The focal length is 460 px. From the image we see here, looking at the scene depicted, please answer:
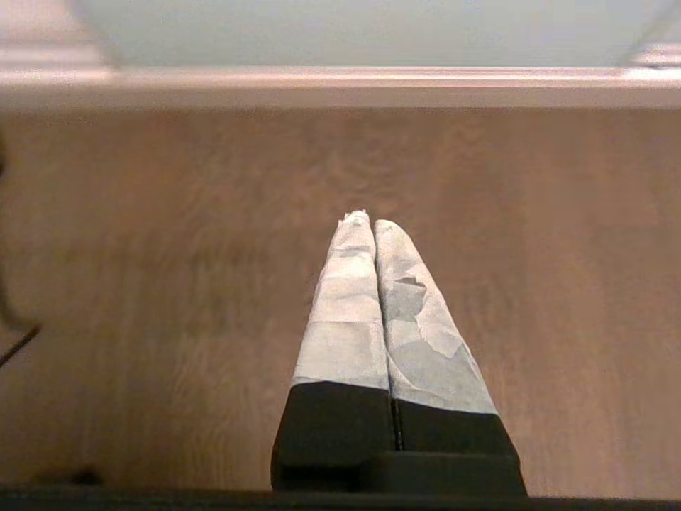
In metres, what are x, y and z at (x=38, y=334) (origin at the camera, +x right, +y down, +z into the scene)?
(-0.464, 0.122, 0.686)

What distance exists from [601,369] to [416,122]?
1.668 ft

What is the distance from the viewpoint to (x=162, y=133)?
2.551 feet

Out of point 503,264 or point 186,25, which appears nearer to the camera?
point 186,25

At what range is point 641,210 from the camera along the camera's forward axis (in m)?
0.809

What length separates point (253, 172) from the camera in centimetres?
77.0

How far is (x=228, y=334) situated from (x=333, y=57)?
45.6 centimetres

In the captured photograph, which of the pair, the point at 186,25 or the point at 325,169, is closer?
the point at 186,25

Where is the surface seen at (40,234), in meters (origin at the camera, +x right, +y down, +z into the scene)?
(-0.487, -0.034, 0.724)

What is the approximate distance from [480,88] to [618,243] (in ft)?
1.161

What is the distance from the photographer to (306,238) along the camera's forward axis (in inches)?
29.44

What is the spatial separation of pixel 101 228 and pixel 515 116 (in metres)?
0.739

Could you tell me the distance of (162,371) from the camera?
2.241ft

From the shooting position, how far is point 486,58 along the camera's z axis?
2.344 feet

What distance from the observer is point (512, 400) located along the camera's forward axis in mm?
710

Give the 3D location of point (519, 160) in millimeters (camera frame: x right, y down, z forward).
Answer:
(314, -166, 812)

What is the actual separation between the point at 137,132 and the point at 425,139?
0.499 meters

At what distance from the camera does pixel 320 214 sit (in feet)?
2.490

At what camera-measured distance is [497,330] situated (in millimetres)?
739

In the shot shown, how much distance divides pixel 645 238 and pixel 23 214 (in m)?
1.046
